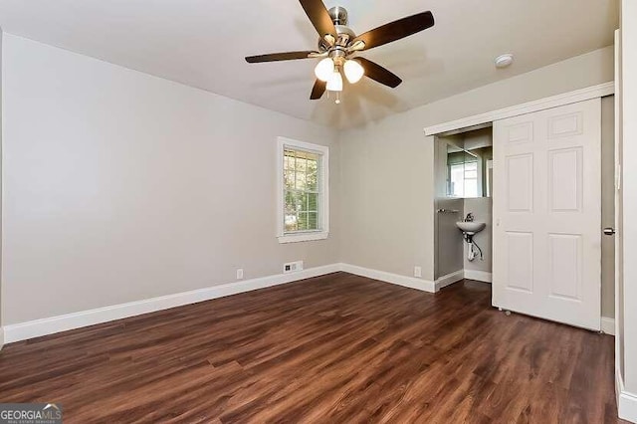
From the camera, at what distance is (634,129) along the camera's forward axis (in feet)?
5.06

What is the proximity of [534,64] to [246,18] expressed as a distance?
9.31 feet

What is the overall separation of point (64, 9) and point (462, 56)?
3.38 m

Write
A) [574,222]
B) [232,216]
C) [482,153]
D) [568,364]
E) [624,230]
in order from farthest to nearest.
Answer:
1. [482,153]
2. [232,216]
3. [574,222]
4. [568,364]
5. [624,230]

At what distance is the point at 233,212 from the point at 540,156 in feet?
11.9

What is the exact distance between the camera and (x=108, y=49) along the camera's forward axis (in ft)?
8.61

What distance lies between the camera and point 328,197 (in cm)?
498

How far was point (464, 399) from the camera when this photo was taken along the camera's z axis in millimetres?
1695

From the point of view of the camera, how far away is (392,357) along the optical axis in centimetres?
217

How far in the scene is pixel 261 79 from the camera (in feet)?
10.5

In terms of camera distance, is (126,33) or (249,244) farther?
(249,244)

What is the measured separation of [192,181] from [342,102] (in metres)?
2.24

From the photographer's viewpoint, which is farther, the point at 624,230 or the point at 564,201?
the point at 564,201

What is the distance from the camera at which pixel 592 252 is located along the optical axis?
2.62 meters

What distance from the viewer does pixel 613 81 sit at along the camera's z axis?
248 cm

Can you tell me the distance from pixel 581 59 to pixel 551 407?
3045 millimetres

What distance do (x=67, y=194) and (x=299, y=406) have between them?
280 cm

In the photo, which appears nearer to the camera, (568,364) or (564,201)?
(568,364)

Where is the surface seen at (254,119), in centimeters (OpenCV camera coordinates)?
(-92, -132, 400)

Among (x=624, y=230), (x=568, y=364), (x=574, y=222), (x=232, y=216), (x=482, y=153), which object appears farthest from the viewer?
(x=482, y=153)

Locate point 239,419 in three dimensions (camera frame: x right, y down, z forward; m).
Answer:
(-0.43, 1.14, 1.53)

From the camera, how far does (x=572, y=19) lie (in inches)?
86.2

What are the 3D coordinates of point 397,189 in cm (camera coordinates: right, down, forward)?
(121, -34, 428)
